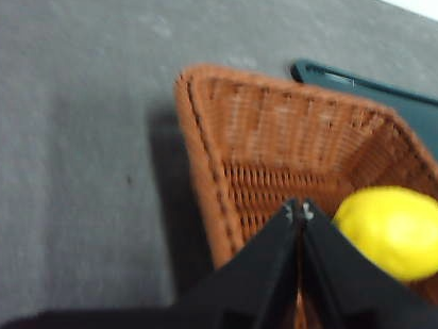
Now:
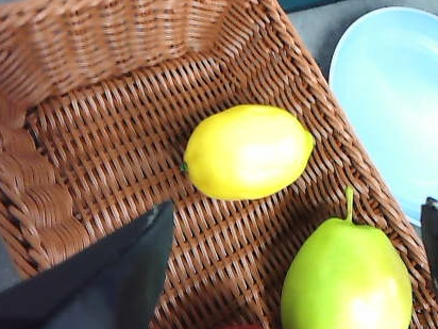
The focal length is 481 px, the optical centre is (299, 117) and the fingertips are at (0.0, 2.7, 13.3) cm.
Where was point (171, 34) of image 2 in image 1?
[324, 144]
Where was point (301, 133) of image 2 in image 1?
out of view
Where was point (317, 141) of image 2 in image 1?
out of view
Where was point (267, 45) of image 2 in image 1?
[405, 167]
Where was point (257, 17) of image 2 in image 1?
[398, 145]
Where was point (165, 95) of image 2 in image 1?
[310, 191]
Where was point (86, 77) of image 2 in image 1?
[253, 154]
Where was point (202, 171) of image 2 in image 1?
[355, 222]
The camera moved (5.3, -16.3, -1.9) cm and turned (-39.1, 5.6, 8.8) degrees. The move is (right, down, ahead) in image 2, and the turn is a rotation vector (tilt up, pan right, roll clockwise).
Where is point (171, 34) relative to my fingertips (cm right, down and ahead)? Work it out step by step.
Same point in image 1: (324, 144)
Lens distortion: small
Without the rotation = (324, 144) rotated by (39.1, -5.6, -8.8) degrees = (250, -231)
Parallax in y = -231 - 34 = -265 px
Pixels from centre = -231 - 117 = -348 px
Depth = (focal length * move down - pixels from centre * move ahead) / parallax = (481 * (-16.3) - (-348) * (-1.9)) / (-265) = (-7840.3 - 661.2) / (-265) = -8501.5 / (-265) = 32.1 cm
Right of the camera = (x - centre x) * depth / focal length = (171 - 299) * 32.1 / 481 = -8.5 cm
Down from the camera = (y - centre y) * depth / focal length = (34 - 117) * 32.1 / 481 = -5.5 cm
Offset = (right, down, depth) - fingertips = (-8.5, -5.5, 32.1) - (0.0, 2.7, 13.3) = (-8.5, -8.2, 18.8) cm
Is that point where the fingertips would close? no
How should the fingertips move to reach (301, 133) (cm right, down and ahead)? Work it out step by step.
Same point in image 1: out of view, so can't triangulate
Depth ~ 29.5 cm
Right of the camera = (x - centre x) * depth / focal length = (301 - 299) * 29.5 / 481 = 0.1 cm
Down from the camera = (y - centre y) * depth / focal length = (133 - 117) * 29.5 / 481 = 1.0 cm
Offset = (right, down, depth) - fingertips = (0.1, 1.0, 29.5) - (0.0, 2.7, 13.3) = (0.1, -1.7, 16.2) cm
Is that point where the fingertips would close? no
